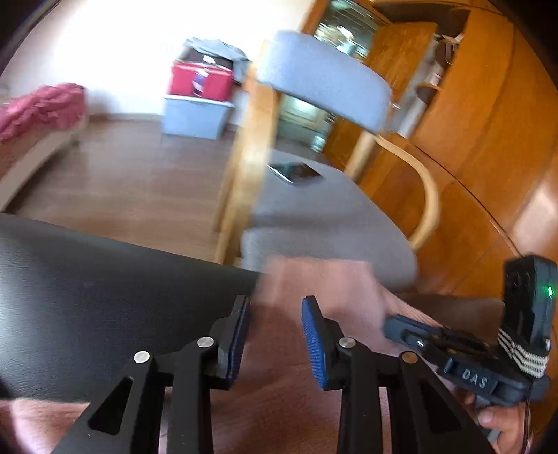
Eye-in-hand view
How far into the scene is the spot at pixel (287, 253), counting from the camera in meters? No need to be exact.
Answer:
0.34
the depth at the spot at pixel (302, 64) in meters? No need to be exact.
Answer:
0.47
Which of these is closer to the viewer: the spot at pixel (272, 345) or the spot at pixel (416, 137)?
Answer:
spot at pixel (272, 345)
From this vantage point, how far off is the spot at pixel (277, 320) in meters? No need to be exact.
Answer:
0.13
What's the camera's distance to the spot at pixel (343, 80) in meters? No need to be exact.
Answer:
0.52
